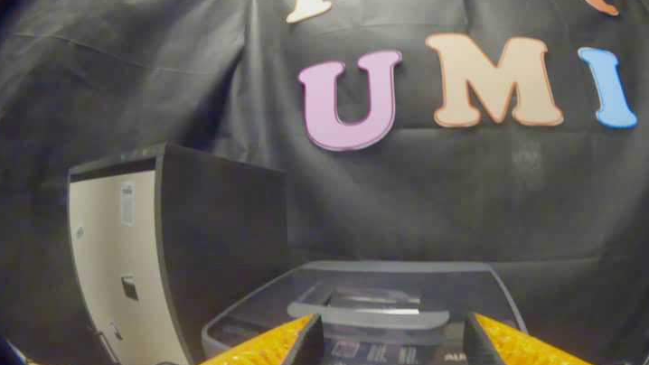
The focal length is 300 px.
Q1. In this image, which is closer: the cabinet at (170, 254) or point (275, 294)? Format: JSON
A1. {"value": "cabinet at (170, 254)"}

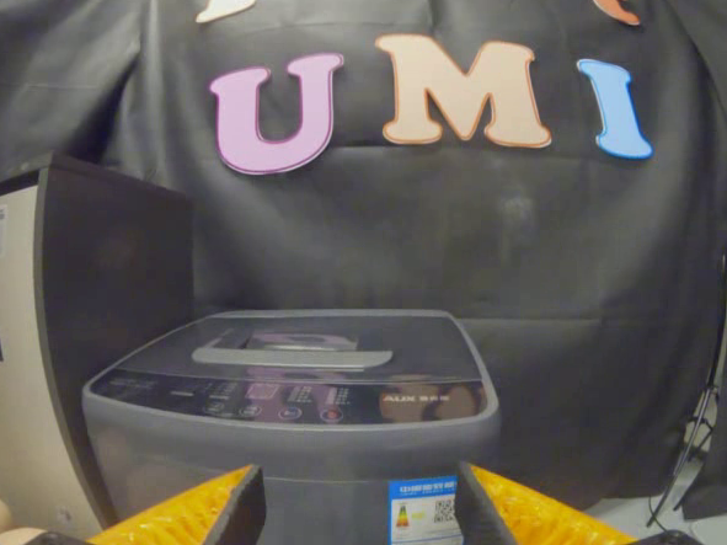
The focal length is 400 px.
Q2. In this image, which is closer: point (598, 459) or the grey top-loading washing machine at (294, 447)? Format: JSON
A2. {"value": "grey top-loading washing machine at (294, 447)"}

